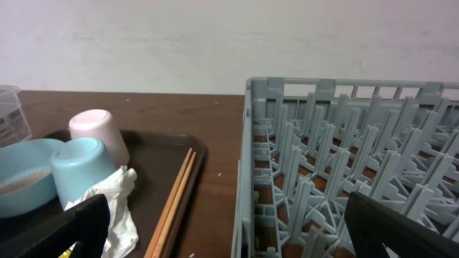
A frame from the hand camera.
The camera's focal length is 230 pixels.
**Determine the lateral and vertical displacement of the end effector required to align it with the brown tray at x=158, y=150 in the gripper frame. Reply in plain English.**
Go 4.7 in to the left and 5.1 in down.

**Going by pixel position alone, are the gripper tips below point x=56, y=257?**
No.

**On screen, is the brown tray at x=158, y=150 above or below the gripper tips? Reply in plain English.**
The brown tray at x=158, y=150 appears above the gripper tips in the camera image.

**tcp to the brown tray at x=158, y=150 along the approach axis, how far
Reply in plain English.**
10.9 in or so.

